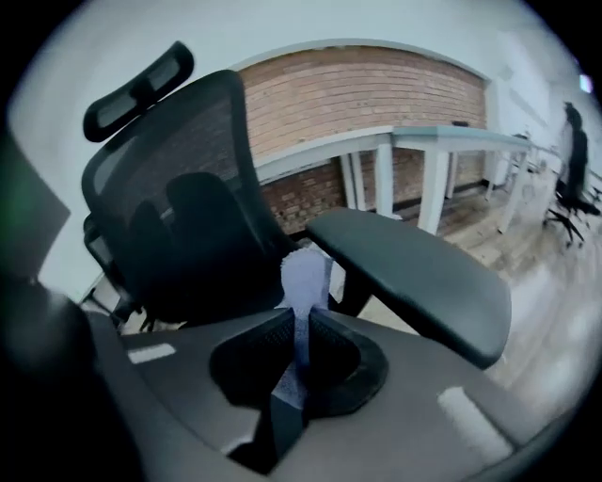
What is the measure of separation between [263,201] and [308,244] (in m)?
0.75

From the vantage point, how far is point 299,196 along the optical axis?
3.497 feet

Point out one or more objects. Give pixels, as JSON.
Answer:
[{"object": "brick wall", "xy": [357, 85]}]

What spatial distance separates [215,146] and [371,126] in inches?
41.25

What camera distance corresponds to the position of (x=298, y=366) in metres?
0.10

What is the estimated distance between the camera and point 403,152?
2.907ft

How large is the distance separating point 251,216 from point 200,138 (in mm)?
212

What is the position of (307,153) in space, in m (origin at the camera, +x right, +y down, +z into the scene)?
(0.007, -0.290, 0.425)

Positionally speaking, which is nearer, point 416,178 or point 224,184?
point 224,184

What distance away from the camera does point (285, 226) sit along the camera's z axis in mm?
1201

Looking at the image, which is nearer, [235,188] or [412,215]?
[235,188]

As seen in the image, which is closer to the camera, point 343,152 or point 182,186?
point 182,186

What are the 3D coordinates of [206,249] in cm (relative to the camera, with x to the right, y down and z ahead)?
(-22.8, 1.8, 29.2)

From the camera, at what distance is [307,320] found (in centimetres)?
10.1

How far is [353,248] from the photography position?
140 millimetres

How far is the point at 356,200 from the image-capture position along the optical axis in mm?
1045

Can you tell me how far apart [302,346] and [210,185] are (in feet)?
1.08

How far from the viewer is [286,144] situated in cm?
85.3
